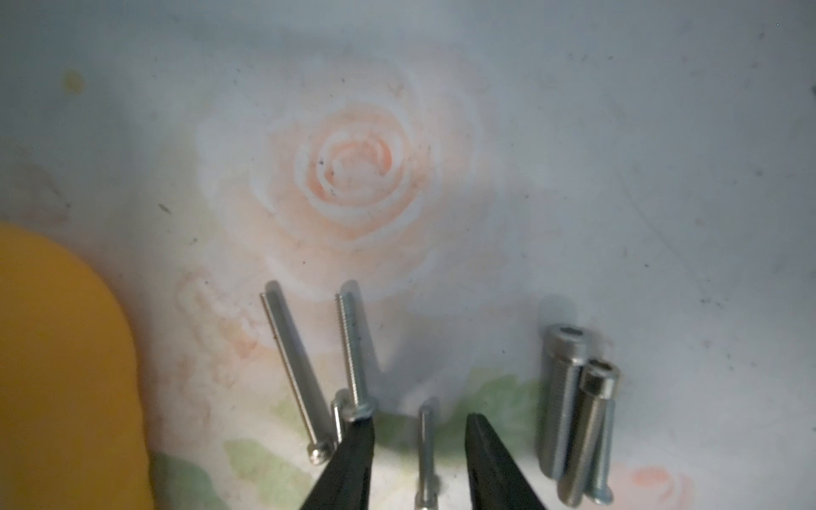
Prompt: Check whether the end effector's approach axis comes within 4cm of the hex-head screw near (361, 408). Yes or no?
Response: Yes.

